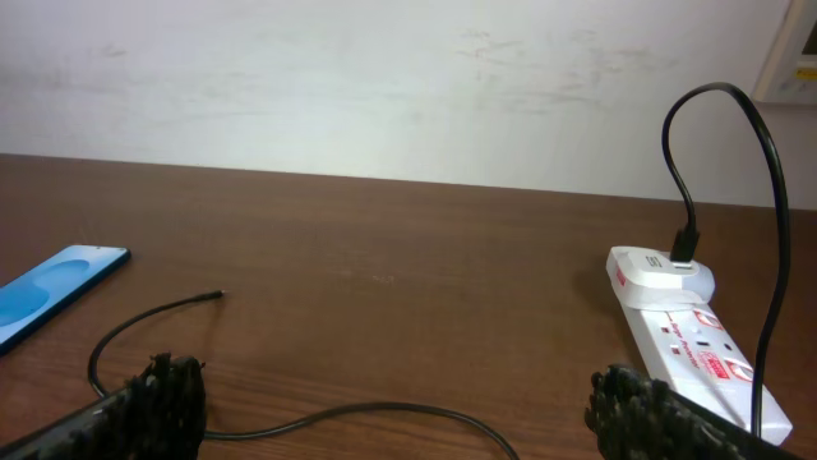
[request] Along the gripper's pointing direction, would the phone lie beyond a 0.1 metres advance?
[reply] Yes
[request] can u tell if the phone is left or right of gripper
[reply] Left
